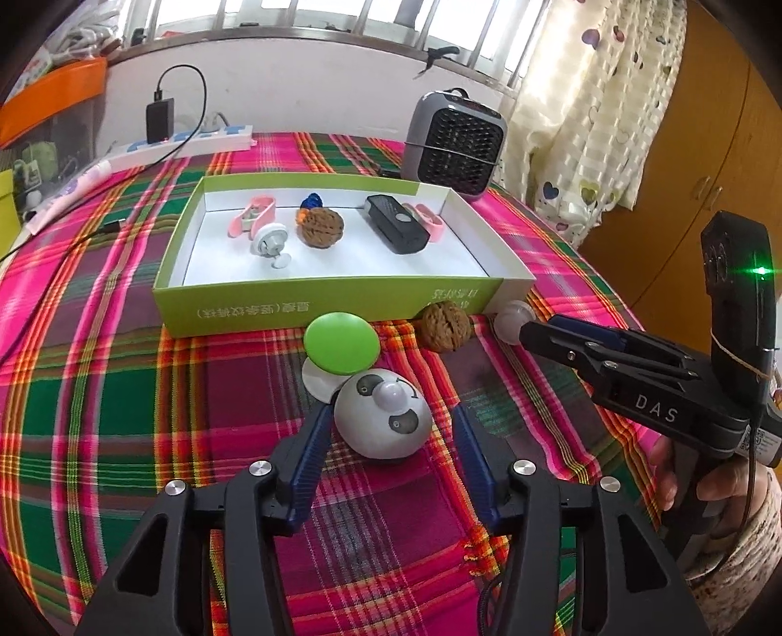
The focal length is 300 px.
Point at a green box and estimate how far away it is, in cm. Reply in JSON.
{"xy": [470, 268], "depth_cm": 25.0}
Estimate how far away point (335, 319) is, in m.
0.136
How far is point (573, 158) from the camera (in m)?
0.580
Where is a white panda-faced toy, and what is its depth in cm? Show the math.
Pixel: (381, 414)
Edge pixels: (350, 447), (412, 385)
Span in pixels = √((412 - 350)² + (447 - 385)²) = 88 px
Physical span ≈ 3.8 cm
Depth = focal length · physical span / span in pixels = 300 · 3.8 / 88 = 13.0 cm
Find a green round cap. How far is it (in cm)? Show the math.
Pixel: (340, 343)
Edge pixels: (304, 343), (379, 343)
Span in pixels = 379 - 304 = 75 px
Physical span ≈ 3.3 cm
Depth = focal length · physical span / span in pixels = 300 · 3.3 / 75 = 13.2 cm
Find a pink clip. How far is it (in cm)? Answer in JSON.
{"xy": [259, 213], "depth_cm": 20.4}
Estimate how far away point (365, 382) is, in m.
0.133
